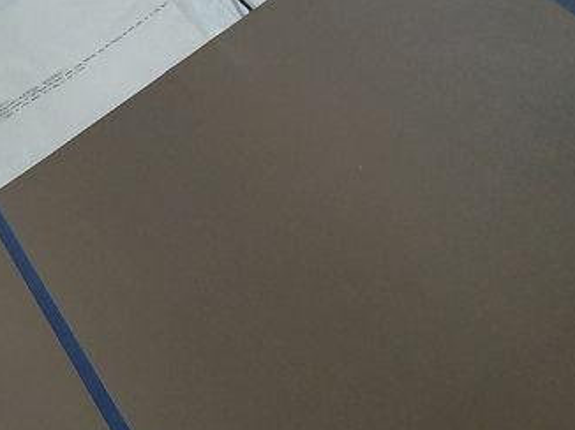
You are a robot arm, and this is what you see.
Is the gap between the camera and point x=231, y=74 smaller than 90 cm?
Yes.
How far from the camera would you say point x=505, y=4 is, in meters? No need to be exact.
0.59 m.
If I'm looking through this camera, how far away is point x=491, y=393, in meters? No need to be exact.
0.46 m.
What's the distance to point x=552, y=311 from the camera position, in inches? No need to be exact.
19 in.
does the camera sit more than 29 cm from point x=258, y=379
Yes.
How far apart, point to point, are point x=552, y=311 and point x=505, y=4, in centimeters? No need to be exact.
23 cm.
